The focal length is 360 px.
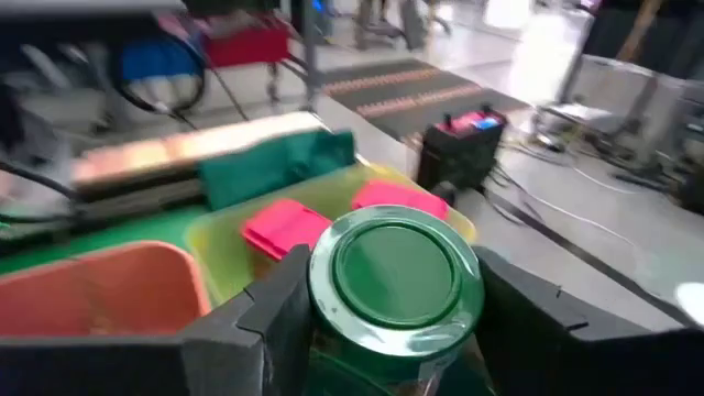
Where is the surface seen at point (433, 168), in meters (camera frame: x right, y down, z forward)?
(0.343, -0.137, 1.600)

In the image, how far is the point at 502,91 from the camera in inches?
122.44

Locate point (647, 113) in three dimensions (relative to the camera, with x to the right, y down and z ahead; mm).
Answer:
(1952, -576, 2379)

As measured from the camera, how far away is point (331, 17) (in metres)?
4.07

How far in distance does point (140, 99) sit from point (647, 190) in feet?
8.26

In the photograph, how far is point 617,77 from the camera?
8.264 feet

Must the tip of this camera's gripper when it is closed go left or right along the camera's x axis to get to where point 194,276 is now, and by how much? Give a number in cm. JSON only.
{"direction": "left", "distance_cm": 10.9}

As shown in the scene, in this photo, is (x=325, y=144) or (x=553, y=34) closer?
(x=325, y=144)

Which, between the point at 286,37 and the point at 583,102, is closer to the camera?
the point at 583,102

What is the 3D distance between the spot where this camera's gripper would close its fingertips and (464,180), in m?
1.77

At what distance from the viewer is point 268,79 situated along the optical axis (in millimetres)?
3055

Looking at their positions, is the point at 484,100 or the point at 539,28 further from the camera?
the point at 539,28

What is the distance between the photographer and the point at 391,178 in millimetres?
344

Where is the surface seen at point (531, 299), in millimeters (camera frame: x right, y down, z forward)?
(35, 20, 71)

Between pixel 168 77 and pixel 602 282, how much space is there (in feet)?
5.89

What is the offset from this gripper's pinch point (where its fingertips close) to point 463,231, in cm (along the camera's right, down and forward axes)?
(7.3, 0.7, 17.0)

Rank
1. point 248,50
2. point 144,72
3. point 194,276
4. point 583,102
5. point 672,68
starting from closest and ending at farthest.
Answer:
point 194,276
point 144,72
point 672,68
point 583,102
point 248,50

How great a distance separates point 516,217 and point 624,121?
138.3 cm

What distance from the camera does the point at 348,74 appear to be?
3.25 m

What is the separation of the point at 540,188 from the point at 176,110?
1.84 metres

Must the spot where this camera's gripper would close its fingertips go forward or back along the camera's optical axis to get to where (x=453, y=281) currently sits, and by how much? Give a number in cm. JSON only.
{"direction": "back", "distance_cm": 2.1}

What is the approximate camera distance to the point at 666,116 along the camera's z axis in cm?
216.2

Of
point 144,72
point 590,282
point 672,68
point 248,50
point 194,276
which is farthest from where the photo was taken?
point 248,50

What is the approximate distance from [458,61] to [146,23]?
360.9cm

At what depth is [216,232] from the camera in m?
0.28

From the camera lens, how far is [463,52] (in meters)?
4.10

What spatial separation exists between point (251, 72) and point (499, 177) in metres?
2.32
